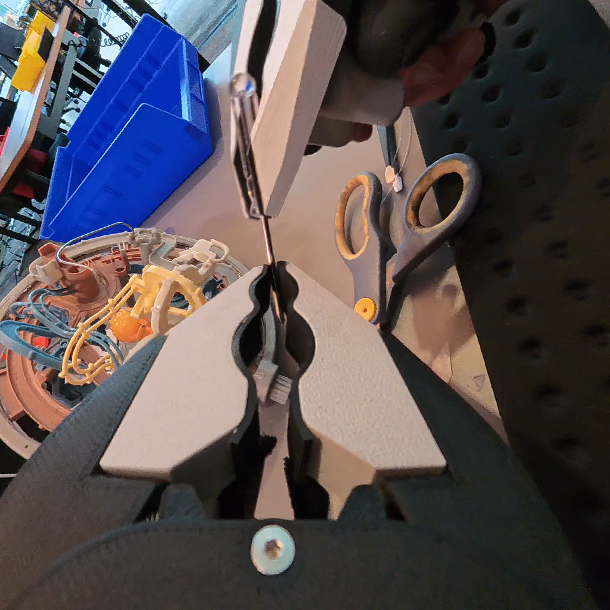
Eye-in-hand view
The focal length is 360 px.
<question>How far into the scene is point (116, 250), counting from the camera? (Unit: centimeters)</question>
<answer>29.7 cm</answer>
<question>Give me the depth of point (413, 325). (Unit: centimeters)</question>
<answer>23.3 cm</answer>
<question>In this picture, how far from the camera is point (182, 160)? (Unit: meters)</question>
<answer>0.446 m</answer>
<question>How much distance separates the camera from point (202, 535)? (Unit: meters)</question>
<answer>0.050 m</answer>
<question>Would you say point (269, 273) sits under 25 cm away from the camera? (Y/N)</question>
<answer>Y</answer>
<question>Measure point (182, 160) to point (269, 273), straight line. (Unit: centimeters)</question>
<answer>39.1 cm</answer>
